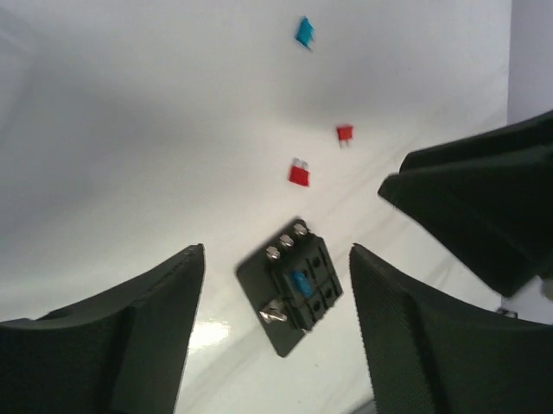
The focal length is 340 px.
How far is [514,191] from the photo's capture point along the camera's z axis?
0.14 m

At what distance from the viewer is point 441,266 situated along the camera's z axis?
0.43 metres

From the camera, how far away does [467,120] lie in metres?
0.47

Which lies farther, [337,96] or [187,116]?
[337,96]

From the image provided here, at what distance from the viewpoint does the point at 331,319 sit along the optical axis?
0.979ft

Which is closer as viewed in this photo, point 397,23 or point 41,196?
point 41,196

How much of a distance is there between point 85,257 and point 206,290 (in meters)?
0.07

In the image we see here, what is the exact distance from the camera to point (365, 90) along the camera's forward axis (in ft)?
1.04

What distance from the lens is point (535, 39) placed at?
0.56 metres

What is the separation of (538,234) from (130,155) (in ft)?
0.66

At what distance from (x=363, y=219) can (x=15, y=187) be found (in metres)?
0.26

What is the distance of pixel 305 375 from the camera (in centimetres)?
28.0

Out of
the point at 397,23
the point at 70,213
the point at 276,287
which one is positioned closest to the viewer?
the point at 70,213

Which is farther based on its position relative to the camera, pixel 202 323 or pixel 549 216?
pixel 202 323

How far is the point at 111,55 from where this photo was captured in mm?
177

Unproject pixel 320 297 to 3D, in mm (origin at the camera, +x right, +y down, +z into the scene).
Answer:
(34, 69, 260)

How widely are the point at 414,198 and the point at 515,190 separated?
0.04m

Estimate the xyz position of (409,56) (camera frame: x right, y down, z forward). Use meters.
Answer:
(0.143, -0.165, 0.363)

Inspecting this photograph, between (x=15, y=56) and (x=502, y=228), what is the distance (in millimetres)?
234

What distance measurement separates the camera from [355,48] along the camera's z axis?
305mm

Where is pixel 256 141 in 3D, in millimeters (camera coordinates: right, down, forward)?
(-14, -48, 239)

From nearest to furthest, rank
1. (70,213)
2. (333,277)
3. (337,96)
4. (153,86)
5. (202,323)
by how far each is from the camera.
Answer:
(70,213), (153,86), (202,323), (333,277), (337,96)
